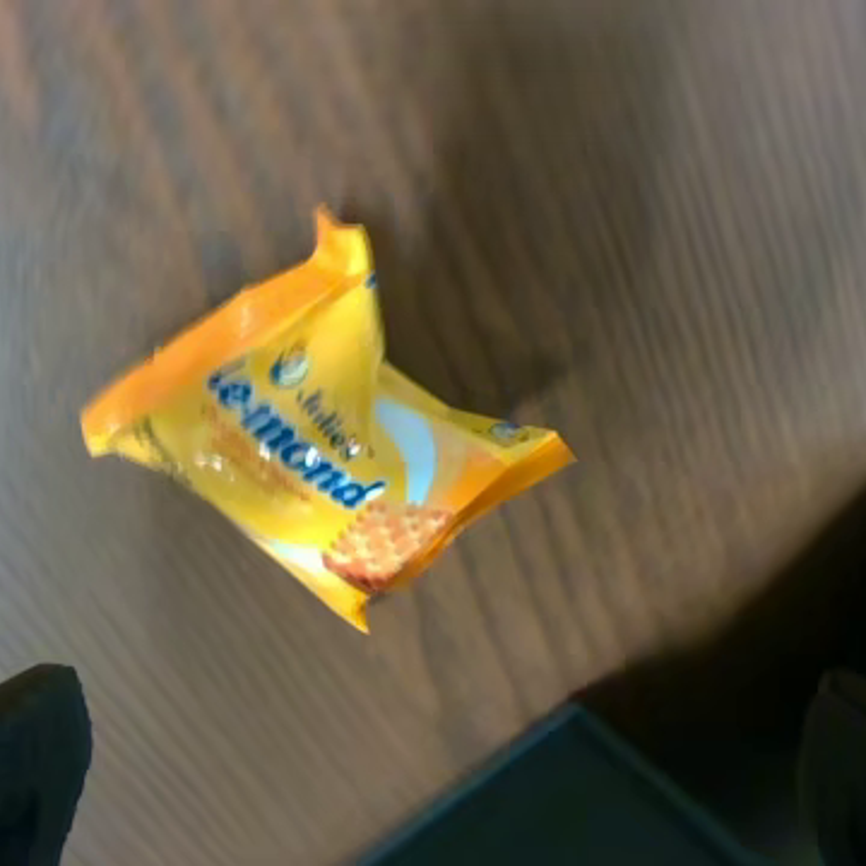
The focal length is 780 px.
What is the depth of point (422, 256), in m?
0.18
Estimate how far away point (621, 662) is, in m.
0.23
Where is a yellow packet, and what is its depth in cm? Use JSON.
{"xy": [270, 410], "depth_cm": 14.0}
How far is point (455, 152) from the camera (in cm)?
17.4
